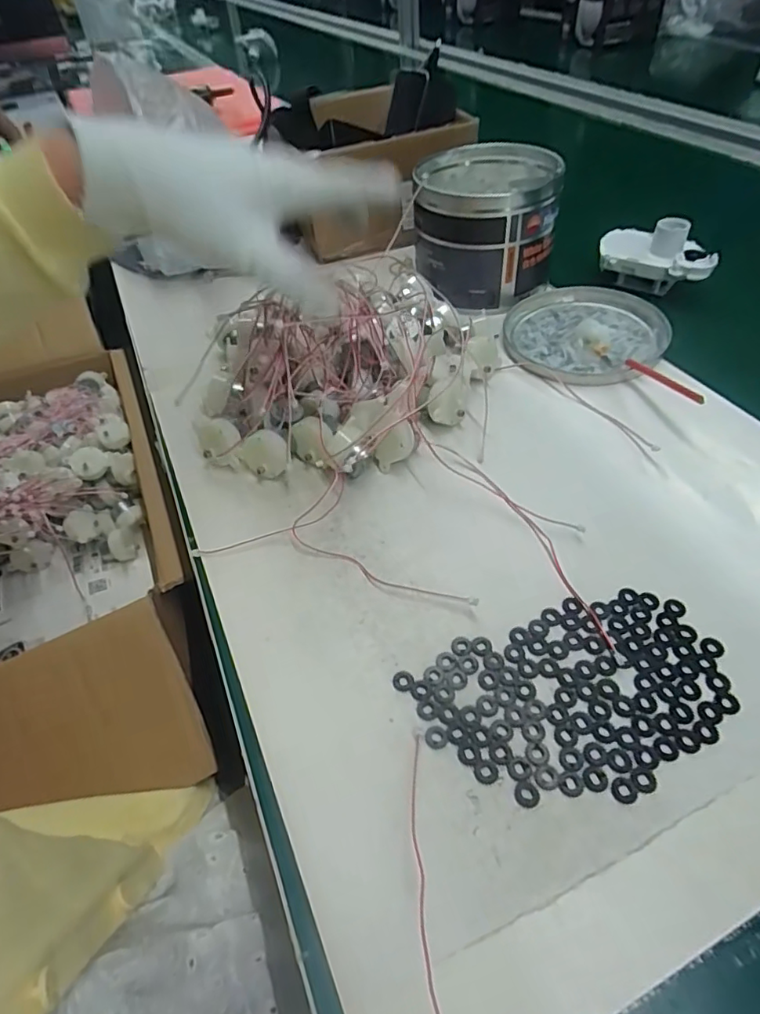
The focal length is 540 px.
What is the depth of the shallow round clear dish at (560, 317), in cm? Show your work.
Edges: (501, 336), (672, 336)
Actual span ≈ 14.6 cm
Span in the image = 672 - 501 = 171 px
Depth = focal length * actual span / span in the image = 540 * 14.6 / 171 = 46.1 cm
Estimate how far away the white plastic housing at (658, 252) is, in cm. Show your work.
Edges: (600, 271), (702, 248)
Actual span ≈ 9.6 cm
Span in the image = sqrt((702 - 600)^2 + (271 - 248)^2) = 105 px
Depth = focal length * actual span / span in the image = 540 * 9.6 / 105 = 49.4 cm
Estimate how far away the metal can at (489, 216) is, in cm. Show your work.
Edges: (488, 141), (488, 312)
Actual span ≈ 15.9 cm
Span in the image = 312 - 141 = 171 px
Depth = focal length * actual span / span in the image = 540 * 15.9 / 171 = 50.2 cm
